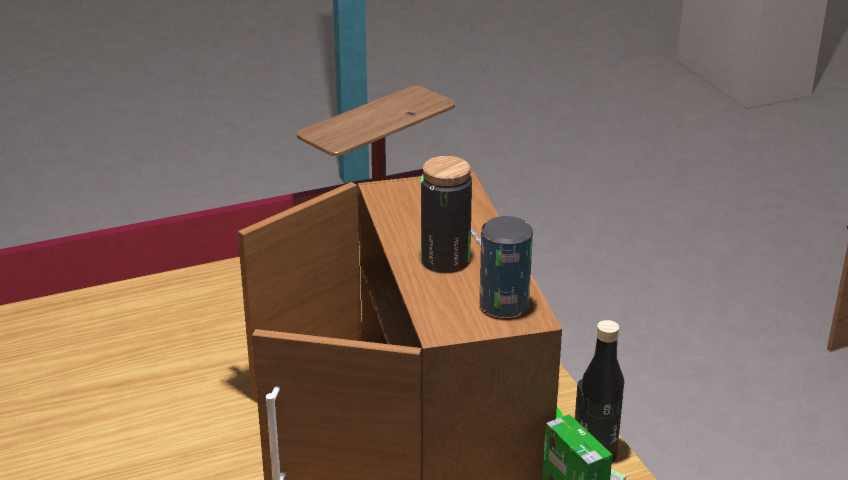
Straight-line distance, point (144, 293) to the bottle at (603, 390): 0.9 m.
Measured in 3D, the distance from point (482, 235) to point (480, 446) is 0.3 m.
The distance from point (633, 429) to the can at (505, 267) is 1.6 m.
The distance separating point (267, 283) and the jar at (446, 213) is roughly 0.4 m.
